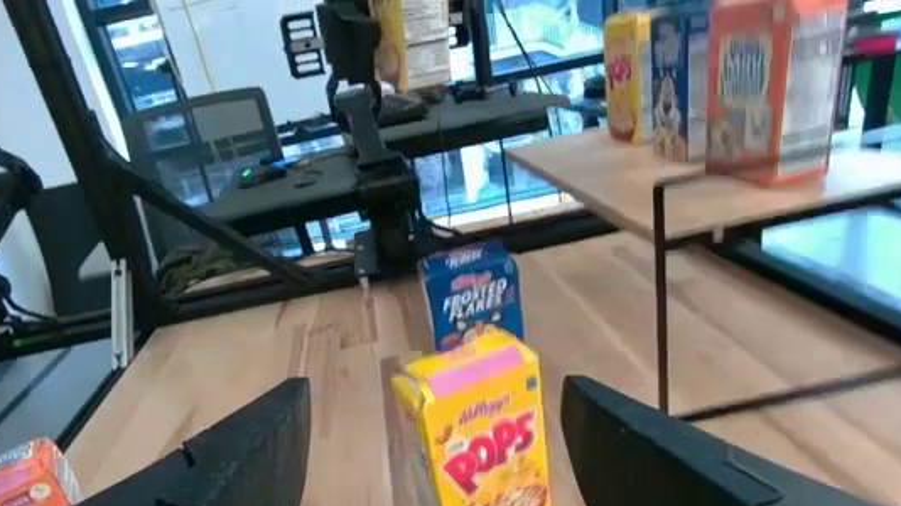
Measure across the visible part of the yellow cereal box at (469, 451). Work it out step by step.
Physical size: about 7.6 cm
Opposite edges: (415, 463), (543, 435)
Size in the image = sqrt((543 - 415)^2 + (463 - 435)^2) = 131 px
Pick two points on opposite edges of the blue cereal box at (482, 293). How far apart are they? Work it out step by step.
Physical size: about 7.5 cm
Opposite edges: (427, 302), (519, 288)
Size in the image = sqrt((519 - 427)^2 + (302 - 288)^2) = 93 px
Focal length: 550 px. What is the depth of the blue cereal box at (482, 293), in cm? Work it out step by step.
Distance = focal length * physical size / size in the image = 550 * 7.5 / 93 = 44.4 cm
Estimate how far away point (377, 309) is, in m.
0.687
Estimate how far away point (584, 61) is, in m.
3.362
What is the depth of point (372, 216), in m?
0.755
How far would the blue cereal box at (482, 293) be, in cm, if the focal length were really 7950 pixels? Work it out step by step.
Distance = focal length * physical size / size in the image = 7950 * 7.5 / 93 = 641.1 cm
